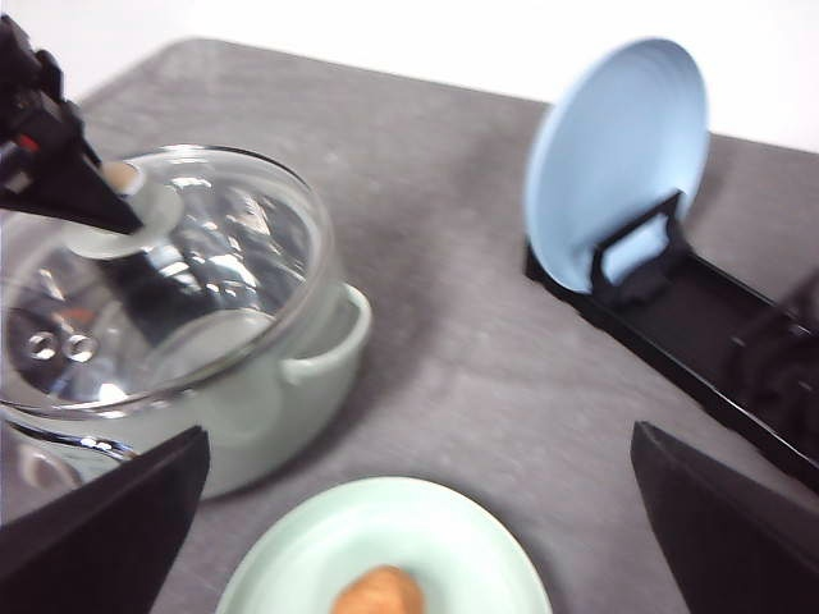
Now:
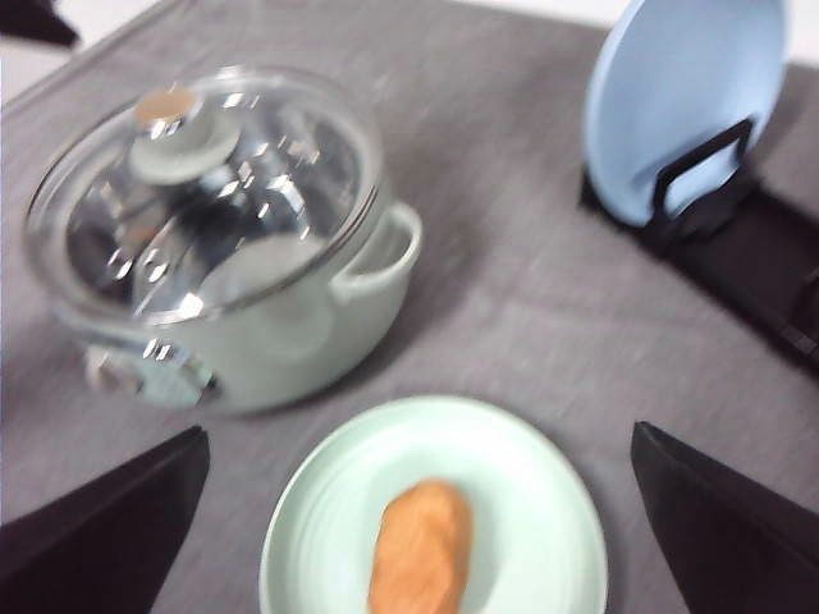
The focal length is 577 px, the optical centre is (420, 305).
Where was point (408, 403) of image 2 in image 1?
[358, 483]
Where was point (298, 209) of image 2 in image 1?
[249, 284]
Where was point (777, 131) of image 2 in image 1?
[705, 202]
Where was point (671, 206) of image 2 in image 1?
[612, 275]
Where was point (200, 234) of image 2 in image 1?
[144, 311]
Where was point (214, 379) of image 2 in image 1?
hidden
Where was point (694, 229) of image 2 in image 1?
[631, 297]
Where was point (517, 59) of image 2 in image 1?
[463, 134]
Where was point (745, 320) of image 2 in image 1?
[683, 386]
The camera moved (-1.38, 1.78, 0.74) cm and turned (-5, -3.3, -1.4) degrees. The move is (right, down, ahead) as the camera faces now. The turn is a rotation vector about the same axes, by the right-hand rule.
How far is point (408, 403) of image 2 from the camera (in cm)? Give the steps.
Match in image 1: (358, 483)
Lens distortion: small
Corrected for the turn = (358, 483) rotated by (5, 3.3, 1.4) degrees = (389, 427)
Shift in y = 427 - 403 = 24 px
Pixels from centre = 427 - 305 = 122 px
Depth = (focal length * move down - pixels from centre * move ahead) / shift = (577 * 1.78 - 122 * 0.74) / 24 = (1027.06 - 90.28) / 24 = 936.78 / 24 = 39.0 cm
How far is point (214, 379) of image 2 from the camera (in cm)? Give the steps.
Match in image 1: hidden, so can't triangulate
Depth ~ 36.5 cm
